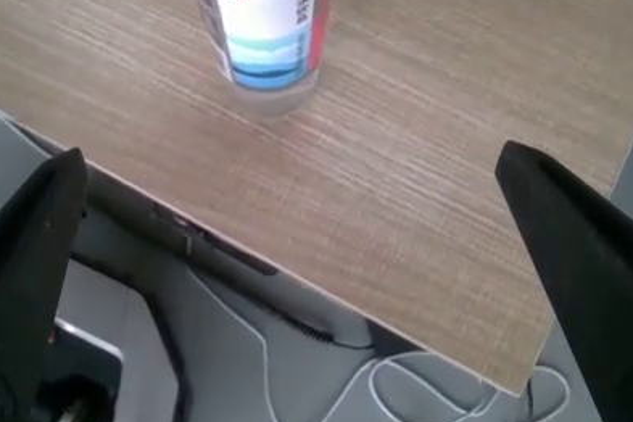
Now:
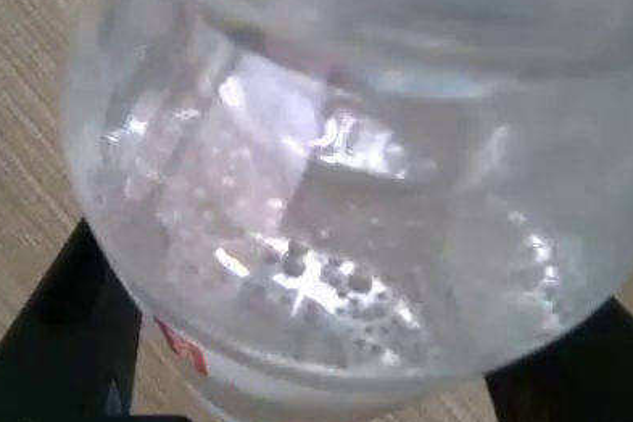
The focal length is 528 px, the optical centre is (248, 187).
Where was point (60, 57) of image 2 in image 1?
out of view
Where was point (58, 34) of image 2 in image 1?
out of view
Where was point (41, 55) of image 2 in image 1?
out of view
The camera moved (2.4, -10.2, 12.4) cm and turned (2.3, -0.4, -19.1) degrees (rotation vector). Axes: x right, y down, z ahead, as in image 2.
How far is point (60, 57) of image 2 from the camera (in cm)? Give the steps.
Same point in image 1: out of view, so can't triangulate
Estimated depth ≈ 22.2 cm
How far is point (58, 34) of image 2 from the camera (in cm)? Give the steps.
Same point in image 1: out of view, so can't triangulate
Estimated depth ≈ 22.4 cm
